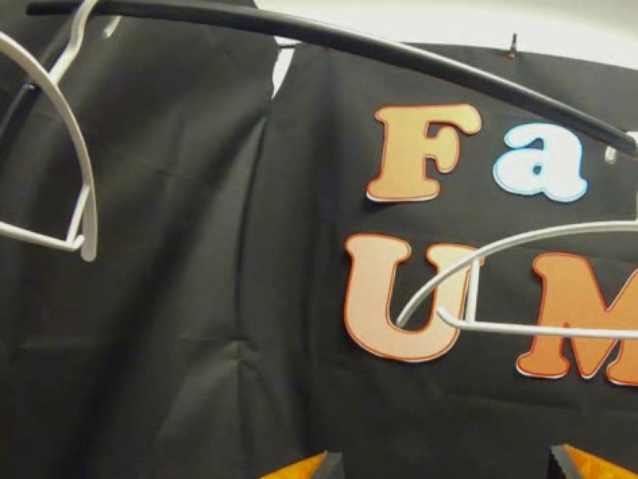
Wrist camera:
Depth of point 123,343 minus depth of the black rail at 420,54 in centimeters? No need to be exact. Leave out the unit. 53
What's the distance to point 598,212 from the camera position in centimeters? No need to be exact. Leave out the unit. 81
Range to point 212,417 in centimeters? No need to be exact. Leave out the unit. 94
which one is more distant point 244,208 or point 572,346 point 244,208
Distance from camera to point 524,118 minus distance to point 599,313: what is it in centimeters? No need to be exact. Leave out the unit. 13
